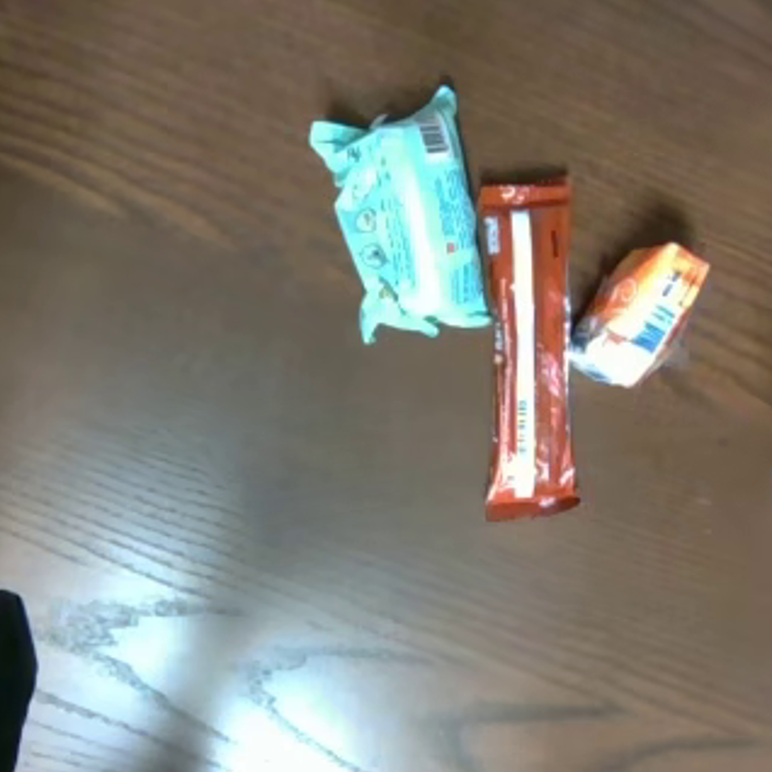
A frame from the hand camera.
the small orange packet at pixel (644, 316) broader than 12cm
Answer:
nope
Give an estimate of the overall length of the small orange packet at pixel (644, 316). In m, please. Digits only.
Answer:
0.078
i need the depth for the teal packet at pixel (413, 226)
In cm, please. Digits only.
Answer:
38.8
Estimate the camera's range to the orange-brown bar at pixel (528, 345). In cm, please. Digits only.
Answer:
41.5
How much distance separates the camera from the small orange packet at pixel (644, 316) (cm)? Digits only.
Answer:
39.0
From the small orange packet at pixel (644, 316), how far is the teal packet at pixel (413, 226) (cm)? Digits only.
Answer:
12.2
